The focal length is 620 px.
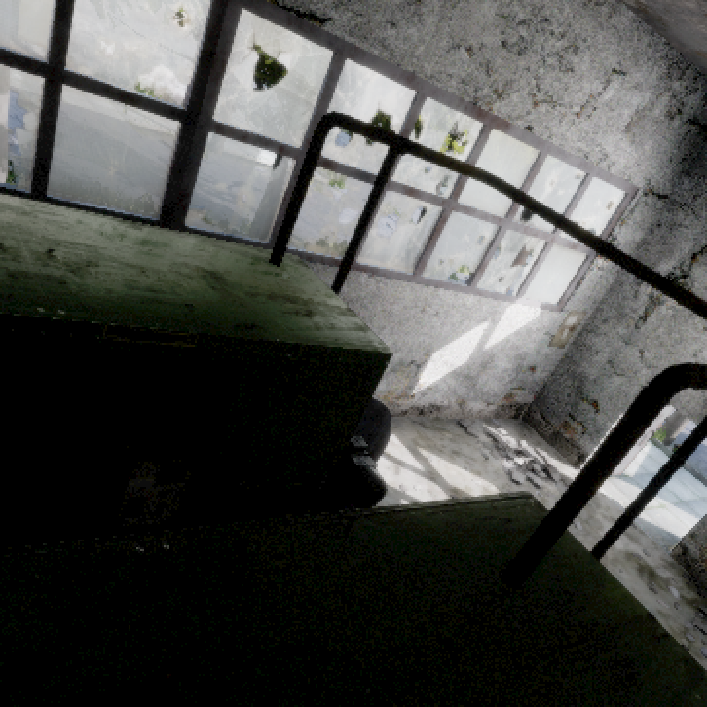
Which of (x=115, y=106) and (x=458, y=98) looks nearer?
(x=458, y=98)

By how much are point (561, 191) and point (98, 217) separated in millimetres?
10132

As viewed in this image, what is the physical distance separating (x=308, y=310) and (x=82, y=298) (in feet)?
7.04

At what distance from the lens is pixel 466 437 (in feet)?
39.8

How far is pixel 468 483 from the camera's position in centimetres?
1056

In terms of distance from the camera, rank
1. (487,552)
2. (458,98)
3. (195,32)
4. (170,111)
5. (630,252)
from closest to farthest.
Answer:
(487,552) → (170,111) → (458,98) → (630,252) → (195,32)

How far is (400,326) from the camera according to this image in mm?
10330

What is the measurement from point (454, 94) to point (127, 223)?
15.2 feet

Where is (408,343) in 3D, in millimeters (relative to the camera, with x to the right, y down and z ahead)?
(914, -83, 10666)

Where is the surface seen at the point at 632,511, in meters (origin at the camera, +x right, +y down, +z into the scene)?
(2.70, 1.56, 5.90)

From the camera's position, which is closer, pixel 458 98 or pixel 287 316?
pixel 287 316

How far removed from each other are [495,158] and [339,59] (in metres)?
8.91

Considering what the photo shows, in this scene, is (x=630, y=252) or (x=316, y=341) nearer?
(x=316, y=341)

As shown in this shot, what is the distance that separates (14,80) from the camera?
21.5 m

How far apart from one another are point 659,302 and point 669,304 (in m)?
0.19

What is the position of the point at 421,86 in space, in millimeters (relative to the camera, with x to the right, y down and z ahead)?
(828, -3165, 8225)

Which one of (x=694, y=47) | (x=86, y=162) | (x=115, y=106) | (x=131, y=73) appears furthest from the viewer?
(x=131, y=73)

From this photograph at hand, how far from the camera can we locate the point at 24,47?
25.0 meters

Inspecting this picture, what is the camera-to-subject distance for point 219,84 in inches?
273

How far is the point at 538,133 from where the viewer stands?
960 cm

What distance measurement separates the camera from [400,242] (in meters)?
24.7

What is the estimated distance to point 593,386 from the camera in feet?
42.2

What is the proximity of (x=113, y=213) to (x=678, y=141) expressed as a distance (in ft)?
31.1
